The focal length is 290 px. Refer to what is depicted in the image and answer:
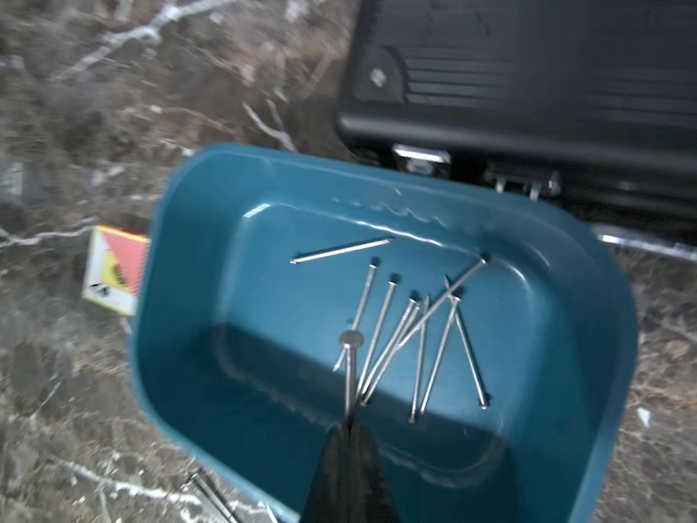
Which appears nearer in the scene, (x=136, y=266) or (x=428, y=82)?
(x=428, y=82)

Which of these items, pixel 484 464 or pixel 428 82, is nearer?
pixel 428 82

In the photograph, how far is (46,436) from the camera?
0.310 m

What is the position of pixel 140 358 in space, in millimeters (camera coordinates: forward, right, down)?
(183, -132, 57)

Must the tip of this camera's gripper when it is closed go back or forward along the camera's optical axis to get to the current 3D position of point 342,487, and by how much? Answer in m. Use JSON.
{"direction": "back", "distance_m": 0.028}

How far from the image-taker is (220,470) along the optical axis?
0.510ft

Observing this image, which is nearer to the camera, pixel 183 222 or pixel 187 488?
pixel 183 222

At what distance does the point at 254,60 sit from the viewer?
0.244 m

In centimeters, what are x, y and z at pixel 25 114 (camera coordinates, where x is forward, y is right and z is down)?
(34.9, -38.7, -16.3)

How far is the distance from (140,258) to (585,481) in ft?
1.021

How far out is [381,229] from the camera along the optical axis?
0.653 feet

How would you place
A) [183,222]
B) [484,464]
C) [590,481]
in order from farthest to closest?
1. [183,222]
2. [484,464]
3. [590,481]

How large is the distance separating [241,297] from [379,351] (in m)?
0.116

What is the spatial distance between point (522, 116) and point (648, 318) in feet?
0.404

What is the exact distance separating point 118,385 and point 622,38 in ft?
1.350

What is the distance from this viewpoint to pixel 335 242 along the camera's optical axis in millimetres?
209

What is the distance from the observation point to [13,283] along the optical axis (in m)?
0.342

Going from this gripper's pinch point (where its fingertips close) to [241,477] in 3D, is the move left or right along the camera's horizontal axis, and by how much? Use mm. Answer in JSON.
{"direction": "left", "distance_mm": 57}

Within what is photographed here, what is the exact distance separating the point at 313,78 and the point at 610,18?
0.567 ft

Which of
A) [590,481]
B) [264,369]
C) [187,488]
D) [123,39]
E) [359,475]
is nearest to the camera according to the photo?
[359,475]

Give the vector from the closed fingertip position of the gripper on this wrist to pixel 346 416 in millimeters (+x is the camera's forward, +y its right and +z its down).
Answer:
(21, 0, 5)

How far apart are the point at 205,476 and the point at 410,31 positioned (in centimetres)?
32.2

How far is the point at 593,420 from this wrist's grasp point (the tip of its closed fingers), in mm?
93

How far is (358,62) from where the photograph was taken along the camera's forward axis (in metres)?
0.144

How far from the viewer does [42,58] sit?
34.3 cm

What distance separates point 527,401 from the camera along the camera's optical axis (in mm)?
162

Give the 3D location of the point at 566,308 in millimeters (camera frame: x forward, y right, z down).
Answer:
(145, 108, 22)
